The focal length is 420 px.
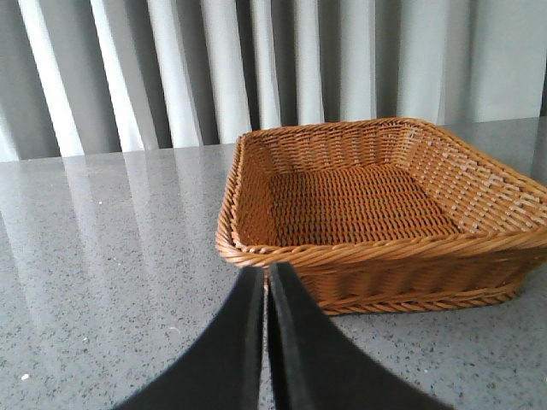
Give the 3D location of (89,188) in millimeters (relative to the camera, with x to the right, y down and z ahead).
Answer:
(-265, 3, 605)

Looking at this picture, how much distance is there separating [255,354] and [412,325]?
9.29 inches

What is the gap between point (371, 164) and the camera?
55.3 centimetres

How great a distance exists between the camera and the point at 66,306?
13.47 inches

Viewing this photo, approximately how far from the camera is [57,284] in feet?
1.222

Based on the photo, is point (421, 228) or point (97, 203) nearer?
point (421, 228)

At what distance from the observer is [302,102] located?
2.535ft

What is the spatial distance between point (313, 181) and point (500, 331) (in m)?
0.284

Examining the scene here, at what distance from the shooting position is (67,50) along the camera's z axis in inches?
28.44

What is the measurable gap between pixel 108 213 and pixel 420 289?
0.380 meters

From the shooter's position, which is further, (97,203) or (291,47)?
(291,47)

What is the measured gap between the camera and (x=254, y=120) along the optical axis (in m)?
0.792

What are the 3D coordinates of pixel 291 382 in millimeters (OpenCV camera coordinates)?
(3, 32, 69)

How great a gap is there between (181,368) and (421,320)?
0.257 m

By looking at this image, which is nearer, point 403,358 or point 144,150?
point 403,358

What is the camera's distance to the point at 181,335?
0.970ft

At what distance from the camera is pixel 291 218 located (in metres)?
0.429

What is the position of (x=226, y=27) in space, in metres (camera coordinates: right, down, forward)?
(-0.080, -0.269, 0.715)

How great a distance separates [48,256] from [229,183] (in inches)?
8.03

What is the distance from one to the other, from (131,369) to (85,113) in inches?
23.99

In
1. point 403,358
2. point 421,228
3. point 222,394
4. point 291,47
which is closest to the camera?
point 222,394

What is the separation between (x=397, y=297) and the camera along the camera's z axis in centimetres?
29.0

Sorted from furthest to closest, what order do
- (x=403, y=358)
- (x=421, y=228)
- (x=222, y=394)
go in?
(x=421, y=228), (x=403, y=358), (x=222, y=394)
